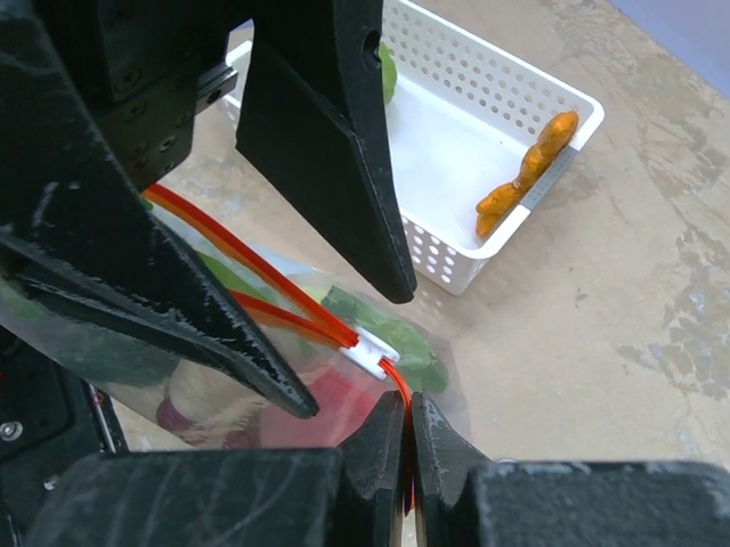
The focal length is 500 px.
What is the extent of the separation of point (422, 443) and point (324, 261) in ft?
1.16

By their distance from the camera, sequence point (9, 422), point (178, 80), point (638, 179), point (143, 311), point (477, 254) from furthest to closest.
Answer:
point (638, 179)
point (9, 422)
point (477, 254)
point (178, 80)
point (143, 311)

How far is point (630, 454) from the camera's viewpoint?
35.4cm

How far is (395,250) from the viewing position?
5.91 inches

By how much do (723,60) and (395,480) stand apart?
2.272 ft

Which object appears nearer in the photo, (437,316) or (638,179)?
(437,316)

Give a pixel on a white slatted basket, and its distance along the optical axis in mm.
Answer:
(494, 82), 478 mm

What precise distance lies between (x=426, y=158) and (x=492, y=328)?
18.8 centimetres

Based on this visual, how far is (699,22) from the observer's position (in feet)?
1.82

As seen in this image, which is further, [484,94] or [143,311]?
[484,94]

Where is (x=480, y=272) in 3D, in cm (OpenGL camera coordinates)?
(10.4, 0.0, -43.4)

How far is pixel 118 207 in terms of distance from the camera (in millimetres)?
85

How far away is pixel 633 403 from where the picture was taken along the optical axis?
372 mm

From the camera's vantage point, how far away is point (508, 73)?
0.46 m

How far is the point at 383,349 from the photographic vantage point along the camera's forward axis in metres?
0.14

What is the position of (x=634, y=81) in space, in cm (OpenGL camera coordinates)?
(32.0, 22.8, -55.5)

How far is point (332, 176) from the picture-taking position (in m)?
0.14

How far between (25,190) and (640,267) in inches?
18.51

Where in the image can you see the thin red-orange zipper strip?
(254,264)
